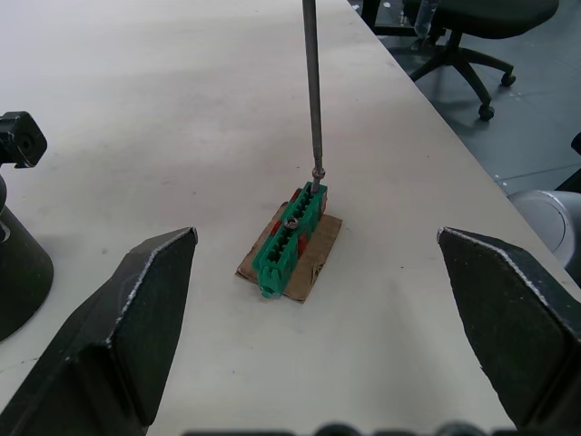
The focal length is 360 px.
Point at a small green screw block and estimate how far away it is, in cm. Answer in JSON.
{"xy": [275, 262], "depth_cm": 12.4}
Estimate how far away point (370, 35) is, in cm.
28.5
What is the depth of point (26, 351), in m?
0.116
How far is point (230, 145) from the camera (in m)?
0.188
